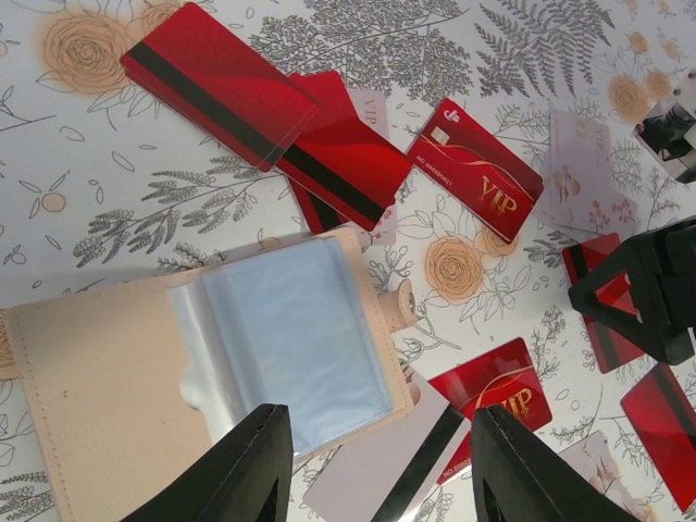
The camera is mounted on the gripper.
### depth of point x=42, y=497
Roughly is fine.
8 inches

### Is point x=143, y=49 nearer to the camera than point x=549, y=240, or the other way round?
Point x=143, y=49

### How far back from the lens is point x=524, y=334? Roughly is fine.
11 inches

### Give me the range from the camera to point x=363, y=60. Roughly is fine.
11 inches

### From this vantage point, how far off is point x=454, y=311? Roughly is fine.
11 inches

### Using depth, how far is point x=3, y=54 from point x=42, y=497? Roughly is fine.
8 inches

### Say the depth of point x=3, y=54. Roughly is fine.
9 inches

